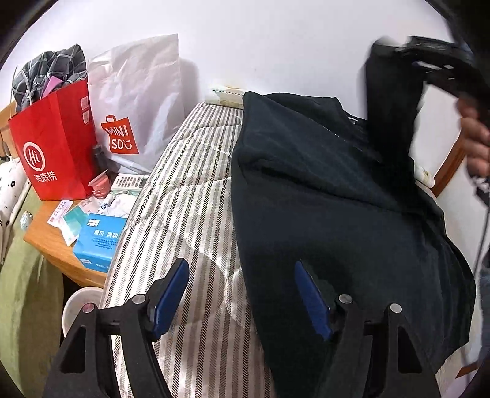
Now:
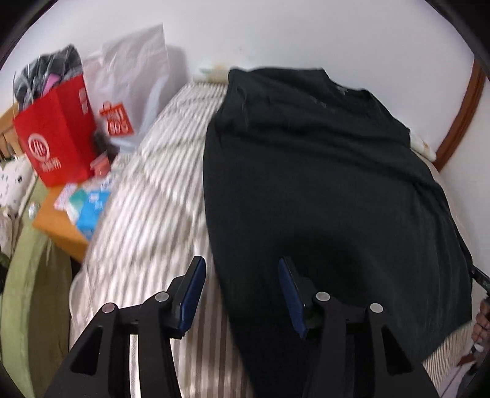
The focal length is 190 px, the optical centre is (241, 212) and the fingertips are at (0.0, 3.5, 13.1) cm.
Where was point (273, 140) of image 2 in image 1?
[292, 175]
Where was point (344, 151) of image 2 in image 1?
[355, 186]
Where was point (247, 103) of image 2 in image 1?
[267, 133]
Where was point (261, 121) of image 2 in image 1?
[282, 154]
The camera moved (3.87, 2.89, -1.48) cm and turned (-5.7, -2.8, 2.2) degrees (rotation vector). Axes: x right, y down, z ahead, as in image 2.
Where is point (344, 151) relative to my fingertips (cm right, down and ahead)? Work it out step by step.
Match in image 1: (355, 186)
Lens distortion: too large to triangulate
Depth by eye ≈ 25.0 cm
Right of the camera ≈ 15.8 cm
Down from the camera ≈ -9.3 cm
From the fingertips = (right, down, depth) - fingertips = (15.8, -9.3, 25.0) - (0.0, 3.5, 13.1) = (15.8, -12.8, 11.9) cm
Between the fingers? no
